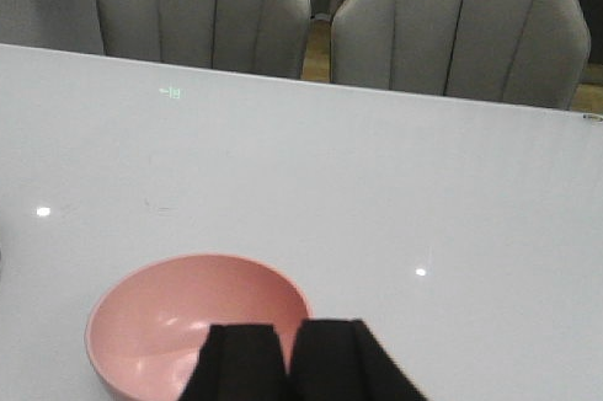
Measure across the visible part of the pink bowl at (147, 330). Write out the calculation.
Real size: about 13.2 cm
Edges: (97, 371), (286, 279)
Size in the image = sqrt((286 - 97)^2 + (371 - 279)^2) = 210 px
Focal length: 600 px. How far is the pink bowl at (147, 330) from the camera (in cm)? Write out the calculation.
Depth = focal length * real size / size in the image = 600 * 13.2 / 210 = 37.7 cm
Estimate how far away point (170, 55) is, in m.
1.343
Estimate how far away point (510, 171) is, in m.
0.654
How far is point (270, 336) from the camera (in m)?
0.113
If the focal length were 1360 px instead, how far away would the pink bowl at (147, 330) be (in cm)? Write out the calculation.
Depth = focal length * real size / size in the image = 1360 * 13.2 / 210 = 85.5 cm
